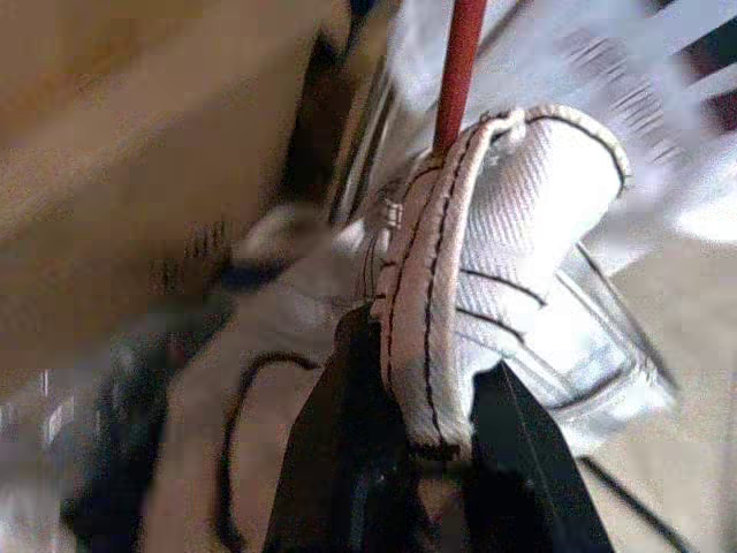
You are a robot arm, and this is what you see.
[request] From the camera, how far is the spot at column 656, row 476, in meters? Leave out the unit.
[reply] 0.859
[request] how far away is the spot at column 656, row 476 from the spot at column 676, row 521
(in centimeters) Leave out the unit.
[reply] 7.4
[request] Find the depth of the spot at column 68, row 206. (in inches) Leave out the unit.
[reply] 14.5
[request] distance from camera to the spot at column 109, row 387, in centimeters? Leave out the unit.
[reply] 58.3
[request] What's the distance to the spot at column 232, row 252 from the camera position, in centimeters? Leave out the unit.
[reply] 81.9
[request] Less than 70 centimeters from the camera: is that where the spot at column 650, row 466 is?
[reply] no
